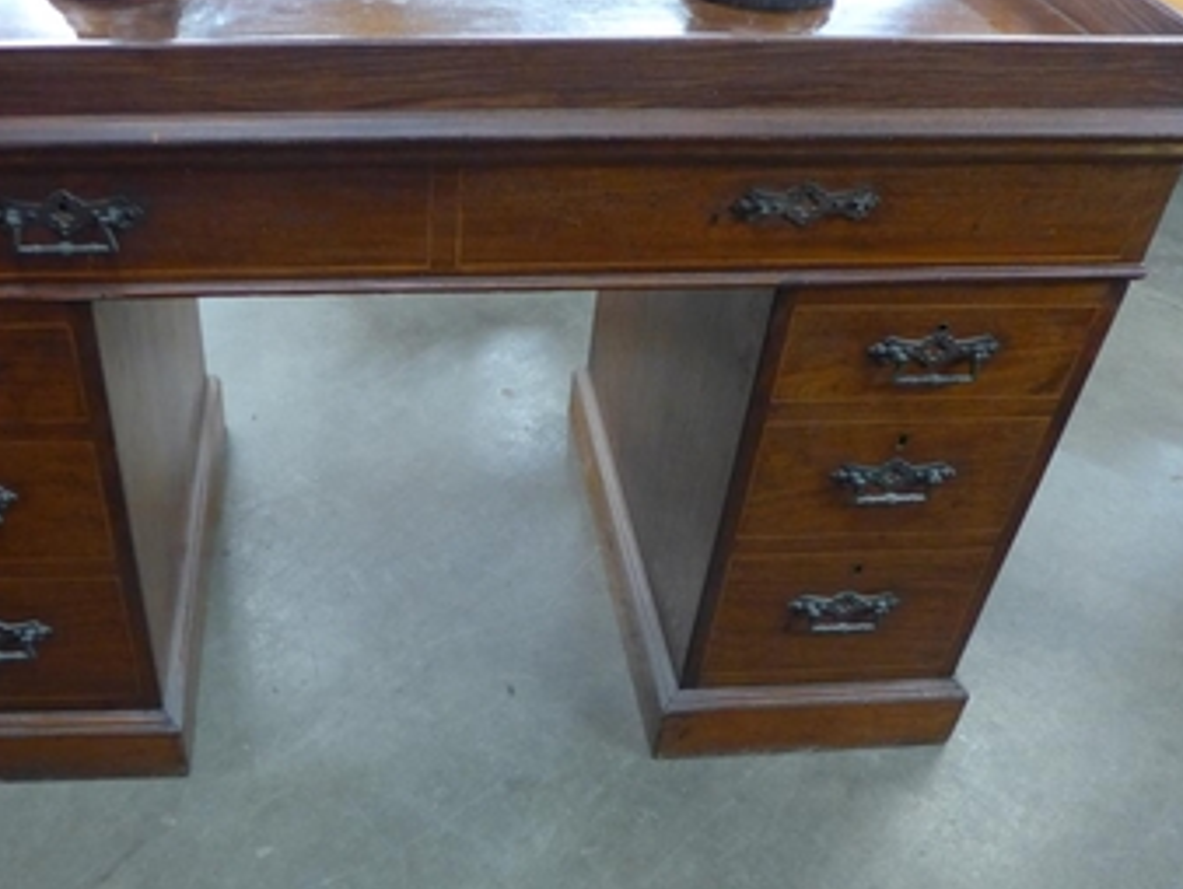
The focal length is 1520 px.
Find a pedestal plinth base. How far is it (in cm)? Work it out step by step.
Pixel: (736, 705)
Endpoints: (572, 425), (932, 743)
Apparent size = √((932 − 572)² + (743 − 425)²) = 480 px
Real size ≈ 47.9 cm
Depth = focal length × real size ÷ apparent size = 1520 × 47.9 ÷ 480 = 151.7 cm
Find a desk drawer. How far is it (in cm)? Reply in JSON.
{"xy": [64, 222], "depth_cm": 111.5}
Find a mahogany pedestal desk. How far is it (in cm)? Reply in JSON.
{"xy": [404, 148], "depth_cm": 109.0}
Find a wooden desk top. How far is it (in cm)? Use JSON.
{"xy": [383, 12], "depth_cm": 117.1}
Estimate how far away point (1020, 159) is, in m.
1.126
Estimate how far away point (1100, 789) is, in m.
1.506
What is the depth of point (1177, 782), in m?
1.513
